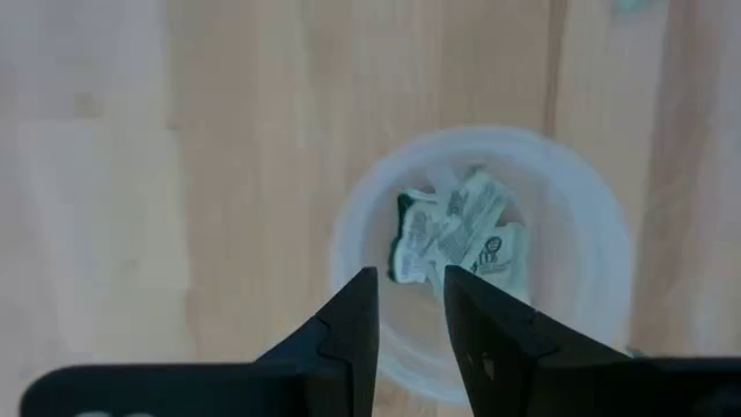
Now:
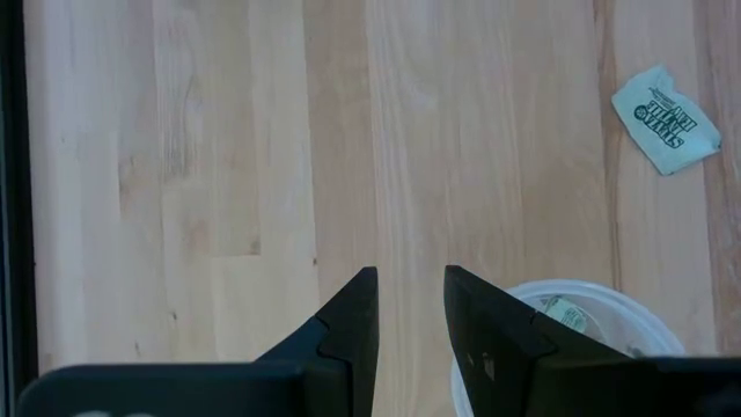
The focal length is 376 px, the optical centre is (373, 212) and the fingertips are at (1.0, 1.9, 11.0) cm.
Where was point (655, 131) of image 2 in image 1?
out of view
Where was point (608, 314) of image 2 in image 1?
[533, 181]
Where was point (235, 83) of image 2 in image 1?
out of view
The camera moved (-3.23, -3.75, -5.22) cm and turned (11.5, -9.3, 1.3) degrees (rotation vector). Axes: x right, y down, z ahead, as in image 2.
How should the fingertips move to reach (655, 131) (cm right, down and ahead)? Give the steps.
Same point in image 1: out of view, so can't triangulate
Depth ~ 20.8 cm
Right of the camera ~ 15.8 cm
Down from the camera ~ -4.6 cm
From the fingertips = (right, down, depth) - fingertips = (15.8, -4.6, 20.8) - (1.0, 1.9, 11.0) = (14.8, -6.5, 9.8) cm
Would closing now pinch that exact spot? no
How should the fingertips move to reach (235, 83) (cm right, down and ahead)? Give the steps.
Same point in image 1: out of view, so can't triangulate
Depth ~ 29.5 cm
Right of the camera = (x - centre x) * depth / focal length = (235 - 373) * 29.5 / 376 = -10.8 cm
Down from the camera = (y - centre y) * depth / focal length = (83 - 212) * 29.5 / 376 = -10.1 cm
From the fingertips = (right, down, depth) - fingertips = (-10.8, -10.1, 29.5) - (1.0, 1.9, 11.0) = (-11.8, -12.0, 18.5) cm
Would closing now pinch that exact spot? no
